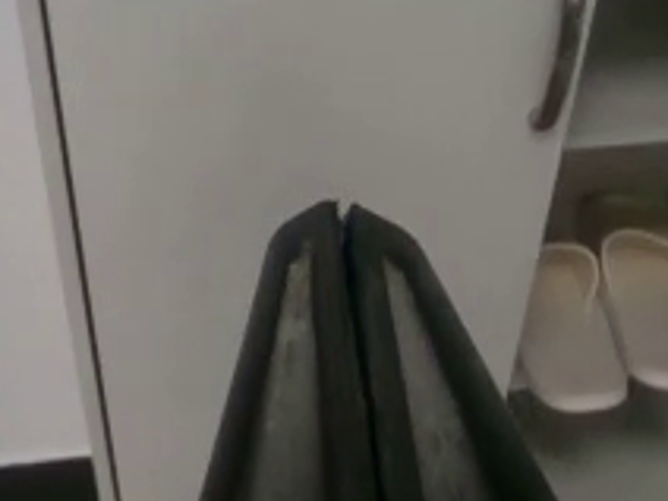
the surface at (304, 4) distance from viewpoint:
16 inches
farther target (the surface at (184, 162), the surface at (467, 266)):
the surface at (467, 266)
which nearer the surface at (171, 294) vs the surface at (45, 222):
the surface at (171, 294)
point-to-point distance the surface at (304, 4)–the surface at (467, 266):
7 inches
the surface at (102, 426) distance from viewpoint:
20 inches
